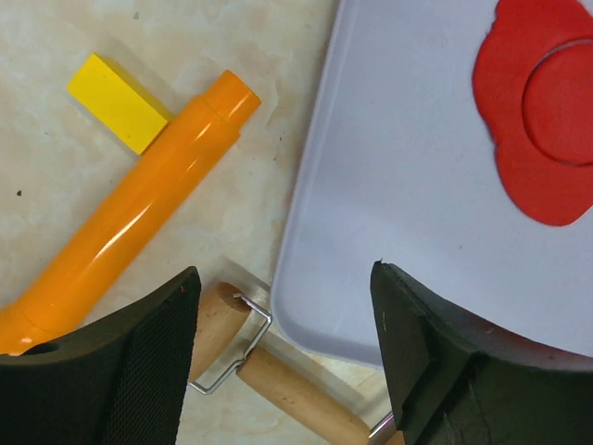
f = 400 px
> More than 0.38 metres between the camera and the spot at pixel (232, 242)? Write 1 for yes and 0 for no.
0
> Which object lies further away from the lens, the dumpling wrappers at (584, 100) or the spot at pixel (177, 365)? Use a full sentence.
Depth comparison of the dumpling wrappers at (584, 100) and the spot at pixel (177, 365): the farther is the dumpling wrappers at (584, 100).
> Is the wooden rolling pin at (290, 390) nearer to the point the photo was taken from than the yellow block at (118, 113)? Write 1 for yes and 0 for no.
0
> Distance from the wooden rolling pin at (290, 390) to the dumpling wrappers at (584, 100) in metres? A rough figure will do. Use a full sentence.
A string stretched from the dumpling wrappers at (584, 100) to the wooden rolling pin at (290, 390) would measure 0.23 metres.
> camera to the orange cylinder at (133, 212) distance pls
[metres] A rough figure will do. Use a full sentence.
The z-distance from the camera to the orange cylinder at (133, 212) is 0.21 metres.
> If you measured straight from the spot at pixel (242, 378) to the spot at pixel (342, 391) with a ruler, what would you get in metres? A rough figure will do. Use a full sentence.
The Euclidean distance from the spot at pixel (242, 378) to the spot at pixel (342, 391) measures 0.07 metres.
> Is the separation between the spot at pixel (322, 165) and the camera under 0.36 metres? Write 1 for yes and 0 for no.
1
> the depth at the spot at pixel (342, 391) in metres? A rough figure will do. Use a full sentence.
The spot at pixel (342, 391) appears at a camera distance of 0.26 metres.
